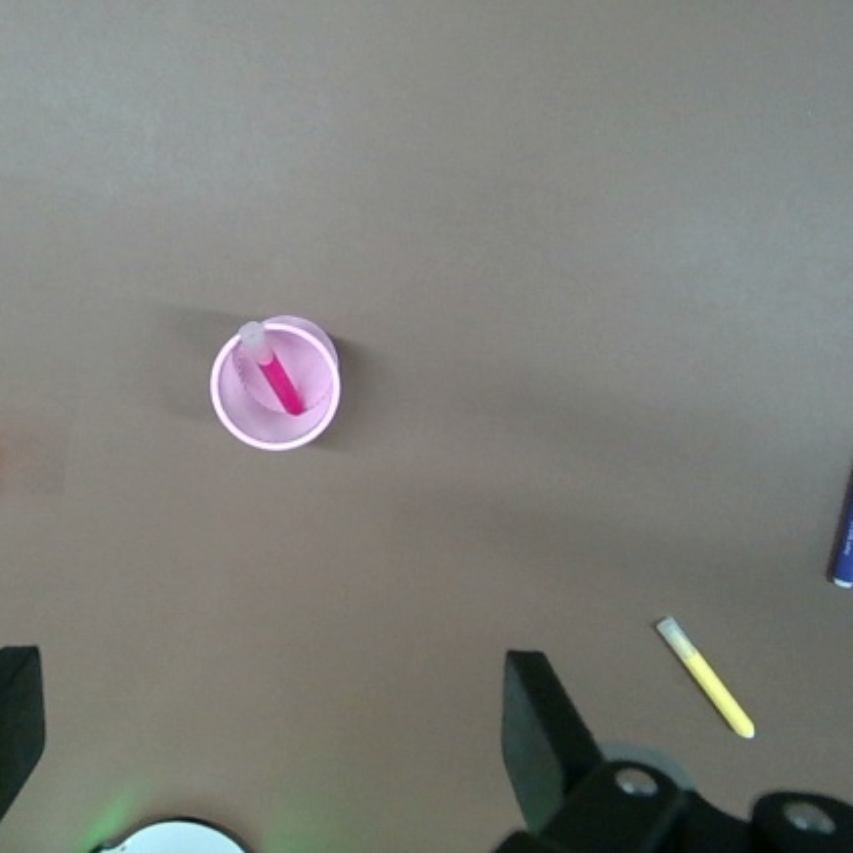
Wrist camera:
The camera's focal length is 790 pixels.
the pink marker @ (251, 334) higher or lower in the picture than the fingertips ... higher
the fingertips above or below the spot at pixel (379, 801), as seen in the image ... above
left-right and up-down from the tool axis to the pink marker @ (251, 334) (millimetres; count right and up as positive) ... -38, 76
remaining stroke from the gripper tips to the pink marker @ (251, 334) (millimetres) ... 375
